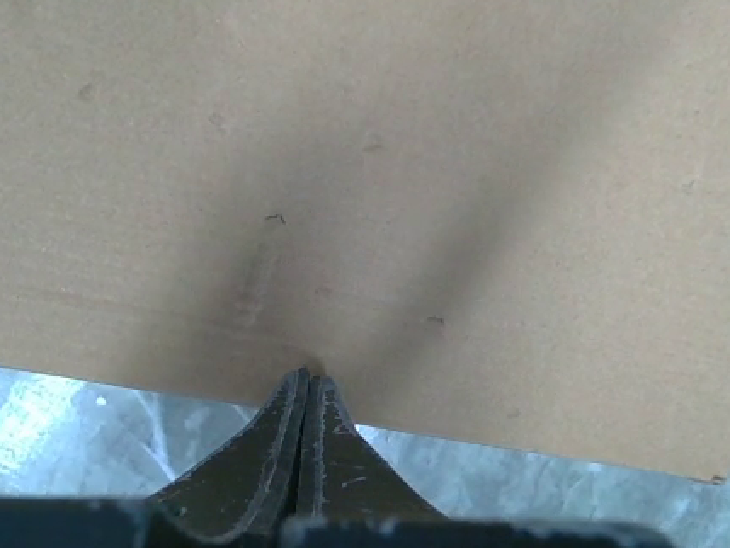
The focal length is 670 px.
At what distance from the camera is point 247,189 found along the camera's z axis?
0.152 meters

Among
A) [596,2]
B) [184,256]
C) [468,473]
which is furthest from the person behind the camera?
[468,473]

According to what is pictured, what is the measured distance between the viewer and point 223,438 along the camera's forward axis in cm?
20.4

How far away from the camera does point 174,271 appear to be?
0.149 meters

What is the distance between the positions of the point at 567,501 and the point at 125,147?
184mm

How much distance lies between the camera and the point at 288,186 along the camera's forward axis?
15.5 cm

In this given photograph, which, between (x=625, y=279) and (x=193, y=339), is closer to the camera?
(x=193, y=339)

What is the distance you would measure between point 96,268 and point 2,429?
0.266 ft

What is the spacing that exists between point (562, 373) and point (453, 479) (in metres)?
0.062

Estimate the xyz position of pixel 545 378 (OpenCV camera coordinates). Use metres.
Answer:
(0.049, 0.028, 0.181)

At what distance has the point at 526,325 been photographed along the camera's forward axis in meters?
0.178

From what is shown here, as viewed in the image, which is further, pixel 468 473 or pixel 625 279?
pixel 468 473

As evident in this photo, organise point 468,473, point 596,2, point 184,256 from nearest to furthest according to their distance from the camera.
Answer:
point 184,256 < point 596,2 < point 468,473

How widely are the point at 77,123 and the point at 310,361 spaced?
75mm

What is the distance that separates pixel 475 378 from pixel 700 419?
0.066 metres

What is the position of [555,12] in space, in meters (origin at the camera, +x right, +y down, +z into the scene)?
(0.047, -0.064, 0.170)

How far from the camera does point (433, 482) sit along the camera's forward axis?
21.9 centimetres

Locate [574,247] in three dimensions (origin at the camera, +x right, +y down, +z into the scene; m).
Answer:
(0.055, -0.007, 0.179)

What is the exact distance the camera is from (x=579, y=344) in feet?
0.598

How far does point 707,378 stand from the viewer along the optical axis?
184 millimetres

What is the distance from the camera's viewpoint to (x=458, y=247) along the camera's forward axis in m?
0.170

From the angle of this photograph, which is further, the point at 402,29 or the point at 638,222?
the point at 638,222

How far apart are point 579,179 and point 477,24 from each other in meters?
0.047
